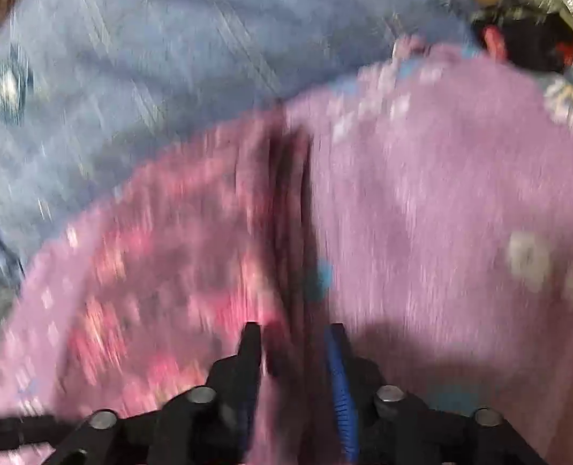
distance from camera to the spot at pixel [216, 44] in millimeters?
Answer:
313 millimetres
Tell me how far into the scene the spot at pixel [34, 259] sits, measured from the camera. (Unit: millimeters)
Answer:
528 millimetres
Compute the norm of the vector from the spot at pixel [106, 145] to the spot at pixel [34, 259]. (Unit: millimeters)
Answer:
342 millimetres
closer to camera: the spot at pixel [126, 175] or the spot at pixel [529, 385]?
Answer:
The spot at pixel [529, 385]
